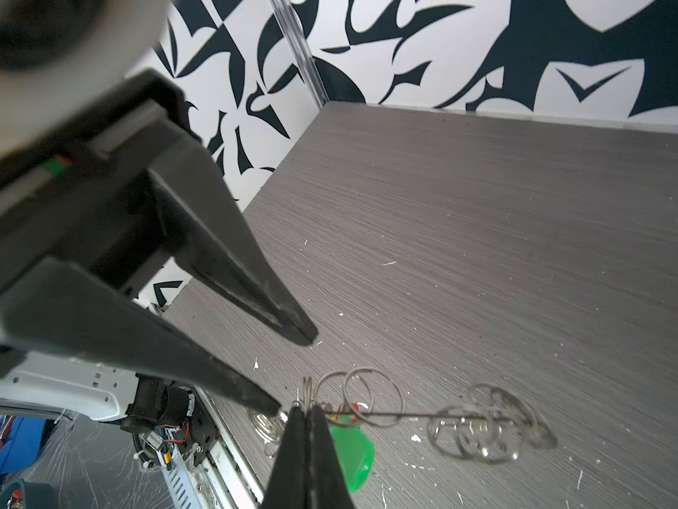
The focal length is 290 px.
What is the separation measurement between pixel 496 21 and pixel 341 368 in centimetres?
57.4

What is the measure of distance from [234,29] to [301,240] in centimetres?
47.8

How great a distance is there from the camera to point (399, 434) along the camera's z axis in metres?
0.378

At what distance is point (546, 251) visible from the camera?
1.397 feet

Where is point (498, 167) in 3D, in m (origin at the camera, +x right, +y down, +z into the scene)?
(0.265, -0.138, 0.519)

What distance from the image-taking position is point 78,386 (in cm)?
30.5

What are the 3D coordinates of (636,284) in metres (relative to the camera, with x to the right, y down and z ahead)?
(0.343, 0.033, 0.375)

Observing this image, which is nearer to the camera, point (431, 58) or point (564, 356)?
point (564, 356)

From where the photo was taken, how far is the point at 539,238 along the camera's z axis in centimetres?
43.8

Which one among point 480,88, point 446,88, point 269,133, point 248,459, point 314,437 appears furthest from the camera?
point 269,133

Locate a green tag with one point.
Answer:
[351,454]

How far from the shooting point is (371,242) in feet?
1.759

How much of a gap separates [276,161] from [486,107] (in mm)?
532

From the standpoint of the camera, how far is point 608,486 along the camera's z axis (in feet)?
0.994

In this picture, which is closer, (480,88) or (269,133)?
(480,88)

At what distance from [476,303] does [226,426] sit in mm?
437

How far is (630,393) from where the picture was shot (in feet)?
1.084

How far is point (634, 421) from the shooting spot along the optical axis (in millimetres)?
319
